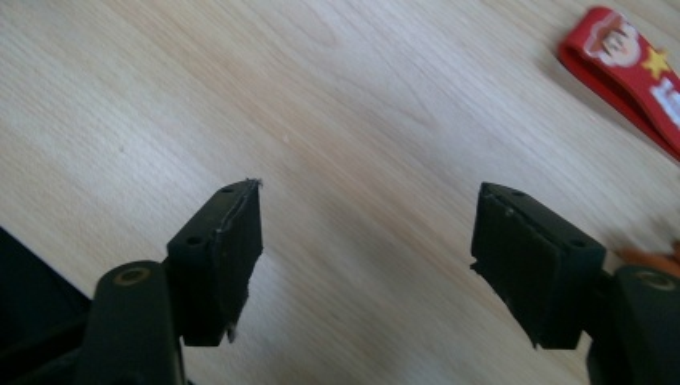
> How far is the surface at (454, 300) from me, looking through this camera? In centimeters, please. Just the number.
13.1
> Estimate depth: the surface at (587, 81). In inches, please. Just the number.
5.1
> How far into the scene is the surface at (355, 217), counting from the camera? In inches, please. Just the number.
5.2
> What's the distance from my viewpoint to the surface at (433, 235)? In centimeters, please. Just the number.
13.2
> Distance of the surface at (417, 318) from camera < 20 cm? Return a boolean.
True
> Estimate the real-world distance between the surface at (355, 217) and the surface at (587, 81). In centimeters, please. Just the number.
10.1
